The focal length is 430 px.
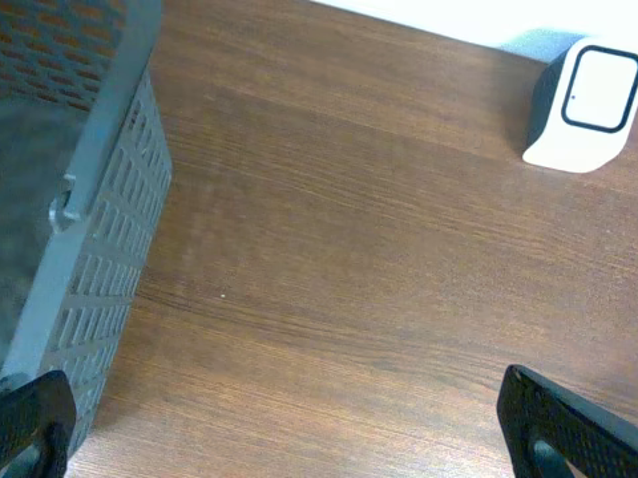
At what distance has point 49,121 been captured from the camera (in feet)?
1.568

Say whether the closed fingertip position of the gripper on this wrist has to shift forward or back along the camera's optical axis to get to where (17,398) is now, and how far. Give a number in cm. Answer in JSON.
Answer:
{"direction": "back", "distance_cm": 1.8}

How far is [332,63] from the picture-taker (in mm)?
547

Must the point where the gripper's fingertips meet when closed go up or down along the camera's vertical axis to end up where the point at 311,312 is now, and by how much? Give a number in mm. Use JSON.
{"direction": "down", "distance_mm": 49}

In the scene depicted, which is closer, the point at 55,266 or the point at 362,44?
the point at 55,266

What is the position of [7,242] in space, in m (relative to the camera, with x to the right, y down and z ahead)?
(-0.343, 0.004, 0.450)

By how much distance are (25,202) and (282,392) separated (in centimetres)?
35.6

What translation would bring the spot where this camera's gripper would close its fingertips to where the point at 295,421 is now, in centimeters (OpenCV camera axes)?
(-1.8, 16.4, 37.1)

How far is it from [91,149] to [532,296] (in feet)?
1.617

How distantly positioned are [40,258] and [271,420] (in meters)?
0.309

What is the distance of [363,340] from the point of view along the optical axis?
49.0 centimetres

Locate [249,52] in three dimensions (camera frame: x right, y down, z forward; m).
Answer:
(-0.088, -0.234, 0.536)

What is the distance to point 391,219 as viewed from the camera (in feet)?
1.704

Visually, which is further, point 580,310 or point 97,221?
point 580,310

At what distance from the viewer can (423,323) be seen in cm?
50.2

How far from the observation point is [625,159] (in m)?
0.570

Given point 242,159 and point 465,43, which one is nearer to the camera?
point 242,159

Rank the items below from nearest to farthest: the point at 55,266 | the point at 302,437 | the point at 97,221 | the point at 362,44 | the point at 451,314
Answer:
the point at 55,266 < the point at 97,221 < the point at 302,437 < the point at 451,314 < the point at 362,44

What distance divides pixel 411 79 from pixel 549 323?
0.340m

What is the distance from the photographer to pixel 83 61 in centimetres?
38.2

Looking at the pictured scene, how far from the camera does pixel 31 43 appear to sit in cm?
36.8

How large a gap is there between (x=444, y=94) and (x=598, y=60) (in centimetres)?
16.2

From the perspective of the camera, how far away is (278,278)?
1.610 feet

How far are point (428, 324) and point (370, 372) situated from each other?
87 millimetres

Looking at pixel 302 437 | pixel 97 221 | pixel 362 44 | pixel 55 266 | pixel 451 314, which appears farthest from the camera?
pixel 362 44

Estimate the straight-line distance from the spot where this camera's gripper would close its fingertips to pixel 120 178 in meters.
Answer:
0.246

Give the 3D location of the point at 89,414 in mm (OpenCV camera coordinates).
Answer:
(-229, 176, 413)
